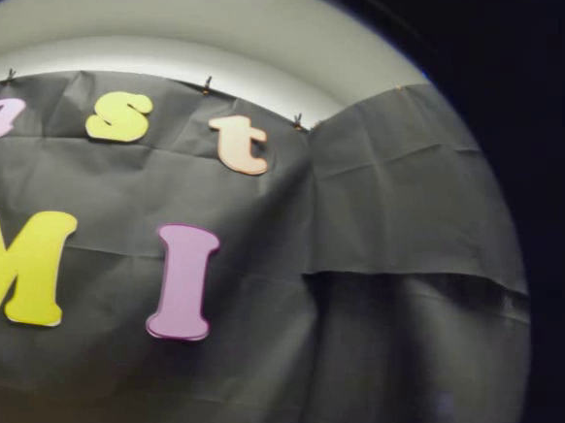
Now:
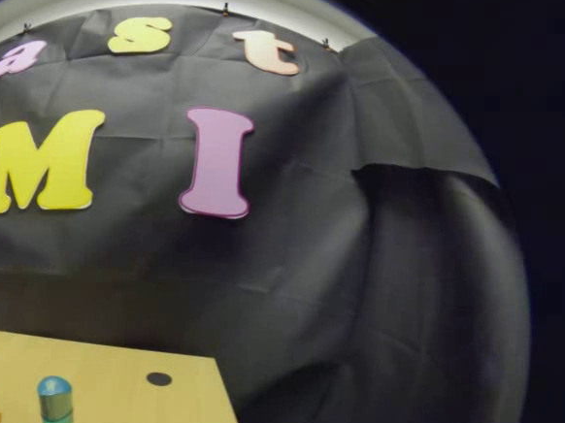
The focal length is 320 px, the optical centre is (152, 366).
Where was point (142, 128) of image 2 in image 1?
[112, 241]
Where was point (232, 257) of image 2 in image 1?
[191, 372]
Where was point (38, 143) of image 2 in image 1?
[7, 242]
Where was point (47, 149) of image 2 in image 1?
[16, 253]
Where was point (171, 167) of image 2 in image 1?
[139, 289]
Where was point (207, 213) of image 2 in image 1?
[171, 337]
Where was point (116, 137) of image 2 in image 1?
[86, 249]
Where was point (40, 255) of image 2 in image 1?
[6, 367]
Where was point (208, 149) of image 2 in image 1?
[175, 272]
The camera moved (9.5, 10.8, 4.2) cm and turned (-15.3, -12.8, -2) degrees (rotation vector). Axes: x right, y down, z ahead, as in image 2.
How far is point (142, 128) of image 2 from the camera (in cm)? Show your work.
In image 1: (112, 241)
Lens distortion: too large to triangulate
Depth ≈ 55.9 cm
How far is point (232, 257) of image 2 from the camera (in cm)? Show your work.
In image 1: (191, 372)
Lens distortion: too large to triangulate
Depth ≈ 71.1 cm
